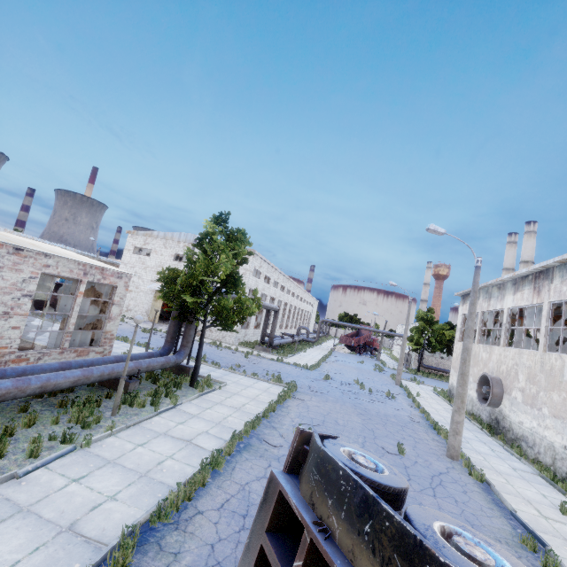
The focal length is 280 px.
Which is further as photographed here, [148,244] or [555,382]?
[148,244]

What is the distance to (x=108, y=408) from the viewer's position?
10.2 m

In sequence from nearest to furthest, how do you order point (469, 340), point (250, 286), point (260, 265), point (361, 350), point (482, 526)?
1. point (482, 526)
2. point (469, 340)
3. point (250, 286)
4. point (260, 265)
5. point (361, 350)

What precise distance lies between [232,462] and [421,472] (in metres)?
6.95

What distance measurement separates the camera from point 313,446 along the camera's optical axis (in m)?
4.19

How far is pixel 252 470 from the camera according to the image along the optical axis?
816 cm

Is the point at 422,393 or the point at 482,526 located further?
the point at 422,393

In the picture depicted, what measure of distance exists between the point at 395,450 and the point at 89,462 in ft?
35.5

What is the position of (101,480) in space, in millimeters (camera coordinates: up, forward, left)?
(-4528, 6512, 4182)

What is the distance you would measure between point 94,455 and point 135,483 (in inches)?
63.5

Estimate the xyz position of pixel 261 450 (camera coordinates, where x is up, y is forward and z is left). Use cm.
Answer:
(-557, 946, 72)

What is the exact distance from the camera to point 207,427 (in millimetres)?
10328

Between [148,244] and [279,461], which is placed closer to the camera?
[279,461]

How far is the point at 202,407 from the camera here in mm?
12086

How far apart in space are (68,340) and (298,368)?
18.4 metres

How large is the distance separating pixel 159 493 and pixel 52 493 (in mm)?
2079

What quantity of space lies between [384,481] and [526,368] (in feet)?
56.1

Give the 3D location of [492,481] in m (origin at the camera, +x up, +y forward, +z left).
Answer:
(-7.52, 10.77, -7.92)

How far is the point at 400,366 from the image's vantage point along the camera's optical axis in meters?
28.4

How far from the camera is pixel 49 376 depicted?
342 inches

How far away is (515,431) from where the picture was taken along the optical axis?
51.3 ft

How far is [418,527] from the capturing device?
2.79m

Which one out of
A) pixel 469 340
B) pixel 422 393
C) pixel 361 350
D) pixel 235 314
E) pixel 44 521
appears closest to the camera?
pixel 44 521
